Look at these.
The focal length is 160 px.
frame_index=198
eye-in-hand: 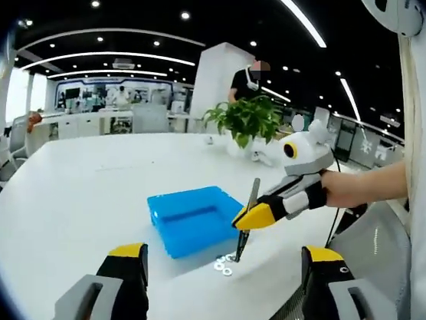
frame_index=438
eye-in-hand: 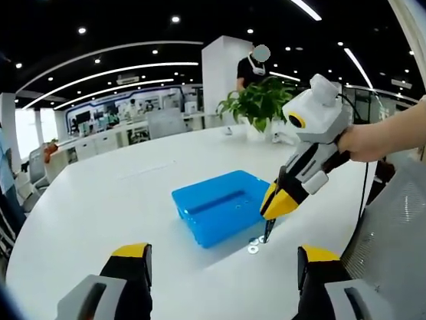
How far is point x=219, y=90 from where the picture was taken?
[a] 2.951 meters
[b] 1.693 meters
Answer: a
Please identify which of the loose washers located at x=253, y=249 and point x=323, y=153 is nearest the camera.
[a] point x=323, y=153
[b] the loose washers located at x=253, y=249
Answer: a
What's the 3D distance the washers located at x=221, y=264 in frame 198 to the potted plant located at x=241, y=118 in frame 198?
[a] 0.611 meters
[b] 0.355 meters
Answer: a
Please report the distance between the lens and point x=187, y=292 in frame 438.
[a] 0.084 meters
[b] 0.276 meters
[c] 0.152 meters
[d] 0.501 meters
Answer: c
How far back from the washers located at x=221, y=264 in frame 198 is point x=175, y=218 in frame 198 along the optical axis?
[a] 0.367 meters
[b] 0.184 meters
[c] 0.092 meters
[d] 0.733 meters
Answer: c
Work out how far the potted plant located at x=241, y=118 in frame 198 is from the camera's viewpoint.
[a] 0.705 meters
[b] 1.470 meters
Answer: a
